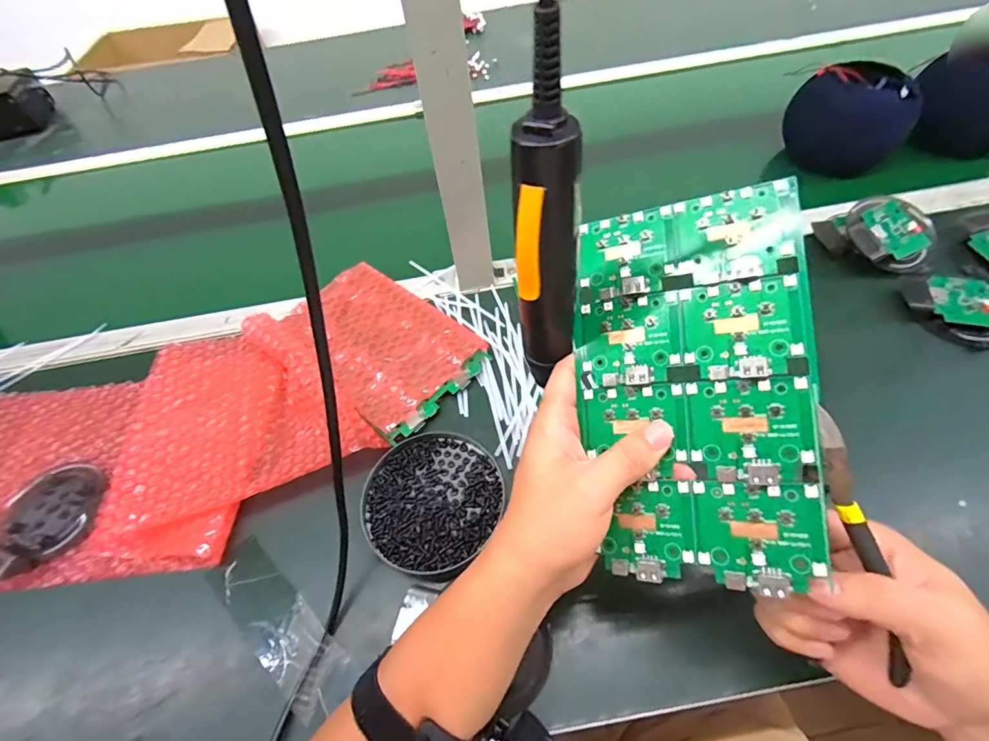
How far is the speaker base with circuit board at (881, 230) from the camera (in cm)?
49.3
